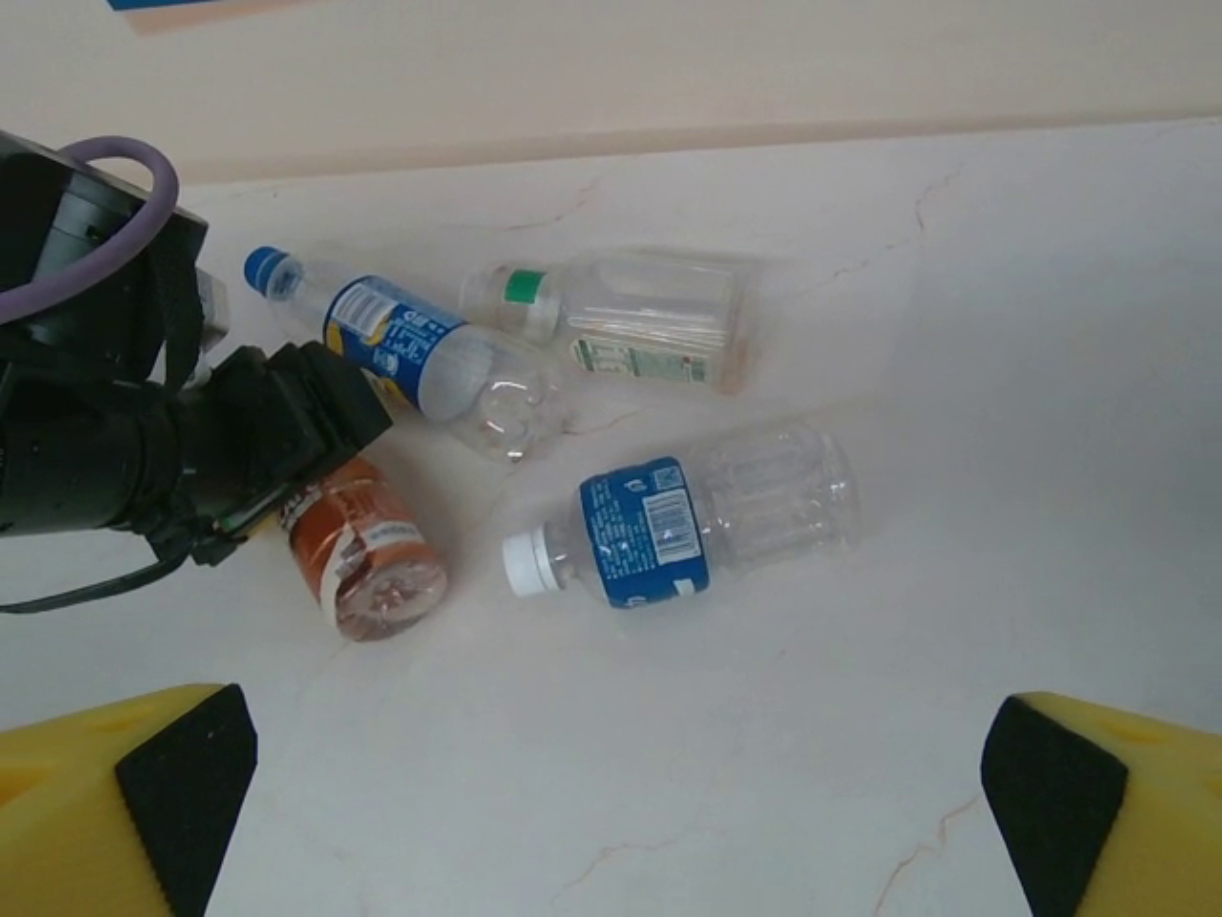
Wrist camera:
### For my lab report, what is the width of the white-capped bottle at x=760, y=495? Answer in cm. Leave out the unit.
6.1

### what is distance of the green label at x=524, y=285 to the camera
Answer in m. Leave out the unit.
0.415

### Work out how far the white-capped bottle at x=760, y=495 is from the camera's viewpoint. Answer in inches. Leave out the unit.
14.3

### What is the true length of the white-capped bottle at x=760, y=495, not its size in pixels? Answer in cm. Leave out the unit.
16.7

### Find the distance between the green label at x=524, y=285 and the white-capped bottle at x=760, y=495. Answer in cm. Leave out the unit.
17.3

